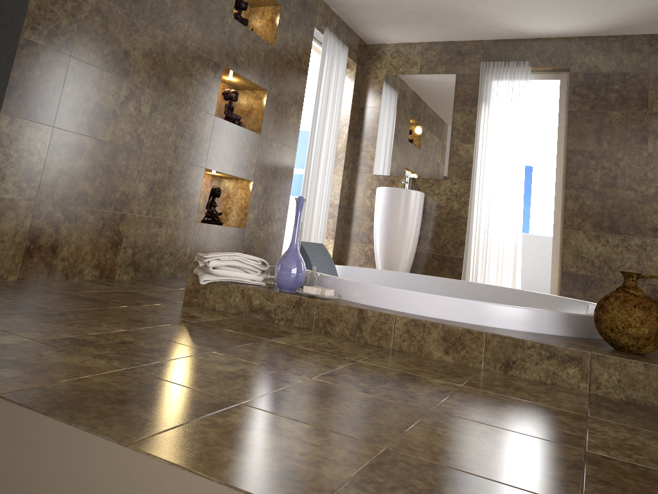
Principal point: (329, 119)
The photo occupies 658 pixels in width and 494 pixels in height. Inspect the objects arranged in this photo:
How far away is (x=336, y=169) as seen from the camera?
18.7 feet

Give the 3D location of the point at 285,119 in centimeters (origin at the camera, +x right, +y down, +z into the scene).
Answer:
(-36, 1, 460)

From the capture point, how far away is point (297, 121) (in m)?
4.77

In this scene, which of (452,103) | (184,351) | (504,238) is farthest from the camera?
(452,103)

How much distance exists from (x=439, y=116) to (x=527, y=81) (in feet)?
2.94

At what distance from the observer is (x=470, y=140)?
5375 millimetres

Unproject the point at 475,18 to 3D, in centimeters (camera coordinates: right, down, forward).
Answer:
(135, -92, 510)

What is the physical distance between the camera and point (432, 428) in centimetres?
120

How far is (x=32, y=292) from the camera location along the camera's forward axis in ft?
7.38

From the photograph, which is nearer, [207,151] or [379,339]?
[379,339]

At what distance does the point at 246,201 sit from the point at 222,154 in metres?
0.51

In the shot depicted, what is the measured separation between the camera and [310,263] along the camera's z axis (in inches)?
126

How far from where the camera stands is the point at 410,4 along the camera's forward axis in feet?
16.3

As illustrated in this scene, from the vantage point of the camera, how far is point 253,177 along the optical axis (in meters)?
4.19

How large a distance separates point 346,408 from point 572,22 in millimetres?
4474

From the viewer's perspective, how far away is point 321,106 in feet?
16.6

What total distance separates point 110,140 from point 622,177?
410 centimetres

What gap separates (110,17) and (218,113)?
1.43m

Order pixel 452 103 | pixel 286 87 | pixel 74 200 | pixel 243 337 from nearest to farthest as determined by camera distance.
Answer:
1. pixel 243 337
2. pixel 74 200
3. pixel 286 87
4. pixel 452 103

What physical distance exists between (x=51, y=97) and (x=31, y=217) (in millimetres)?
566

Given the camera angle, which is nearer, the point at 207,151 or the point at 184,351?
the point at 184,351

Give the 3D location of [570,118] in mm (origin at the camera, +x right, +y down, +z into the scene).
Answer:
(2190, -10, 5041)

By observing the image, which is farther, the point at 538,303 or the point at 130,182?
the point at 538,303
